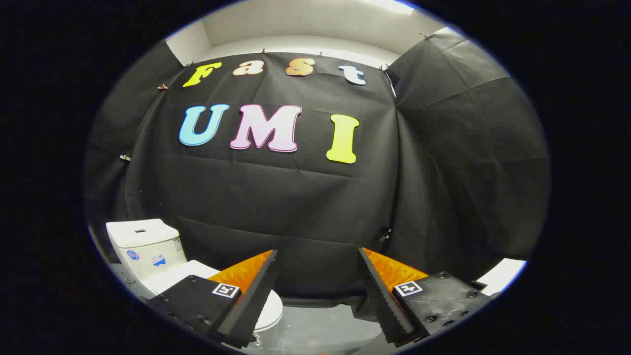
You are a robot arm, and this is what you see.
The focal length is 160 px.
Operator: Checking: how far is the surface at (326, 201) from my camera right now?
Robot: 86.4 cm
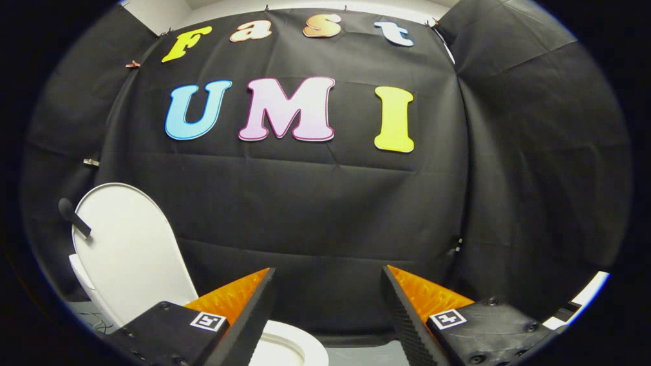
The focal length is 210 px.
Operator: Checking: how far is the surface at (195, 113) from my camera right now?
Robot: 76.3 cm
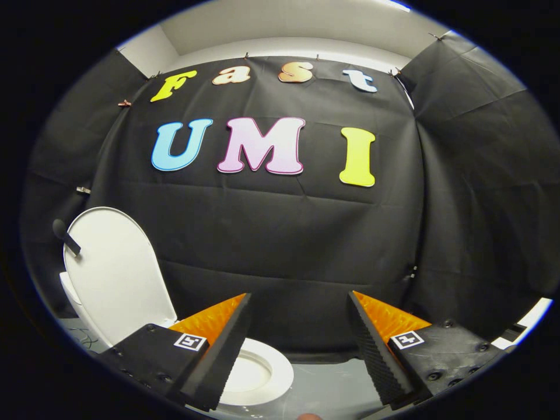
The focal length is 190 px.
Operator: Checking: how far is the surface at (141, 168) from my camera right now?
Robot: 79.8 cm
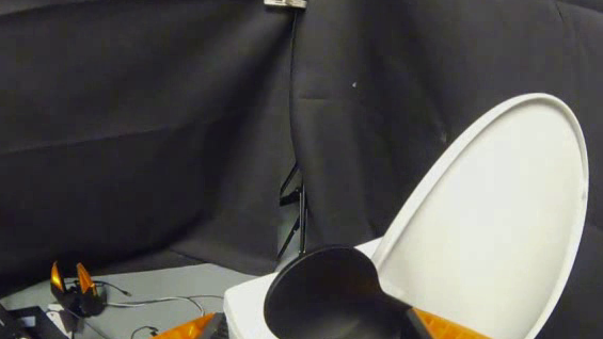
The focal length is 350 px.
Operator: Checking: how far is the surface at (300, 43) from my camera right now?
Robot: 88.3 cm
